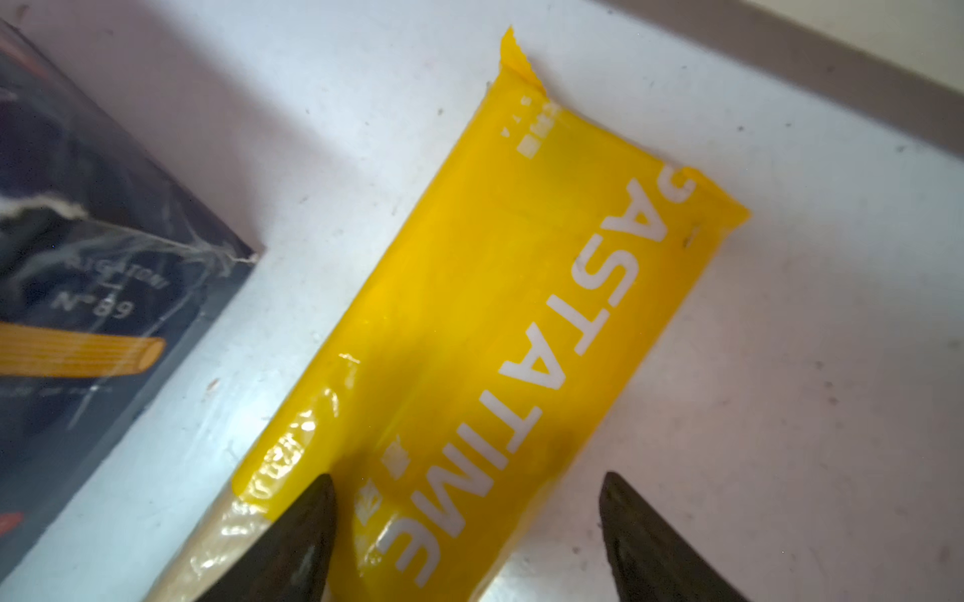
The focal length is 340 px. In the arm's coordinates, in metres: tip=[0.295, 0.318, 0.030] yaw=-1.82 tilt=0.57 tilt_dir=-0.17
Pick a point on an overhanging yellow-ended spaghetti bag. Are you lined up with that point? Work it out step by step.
Overhanging yellow-ended spaghetti bag: pixel (550, 252)
Spot straight below the gripper: (458, 492)
Gap right in the picture ~ 0.026 m
Gap up in the picture ~ 0.062 m
Picture right, in the arm's axes = (cos(yaw), sin(yaw)) = (cos(-1.82), sin(-1.82)) = (-0.247, -0.969)
Picture up, in the arm's axes = (-sin(yaw), cos(yaw)) = (0.969, -0.247)
Move = gap right * picture right + gap up * picture up = 0.026 * (-0.247, -0.969) + 0.062 * (0.969, -0.247) = (0.054, -0.041) m
New position = tip + move = (0.295, 0.318) + (0.054, -0.041) = (0.349, 0.277) m
Length of the move = sqrt(0.054**2 + (-0.041)**2) = 0.068 m
Lined up (within 0.02 m)? 0.068 >= 0.02, so no
